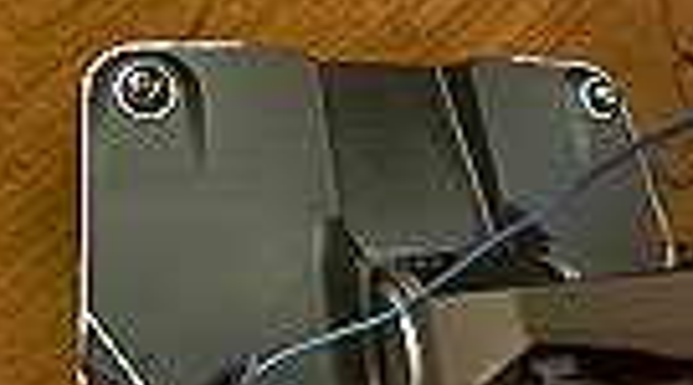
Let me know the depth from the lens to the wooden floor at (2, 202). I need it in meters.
0.622 meters

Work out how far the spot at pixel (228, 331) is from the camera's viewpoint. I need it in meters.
0.391 meters

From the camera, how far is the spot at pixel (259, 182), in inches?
17.1 inches

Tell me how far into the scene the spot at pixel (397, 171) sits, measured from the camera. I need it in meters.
0.517 meters

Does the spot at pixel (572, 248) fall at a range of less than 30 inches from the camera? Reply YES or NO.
YES

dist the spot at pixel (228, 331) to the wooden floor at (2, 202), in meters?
0.454 meters

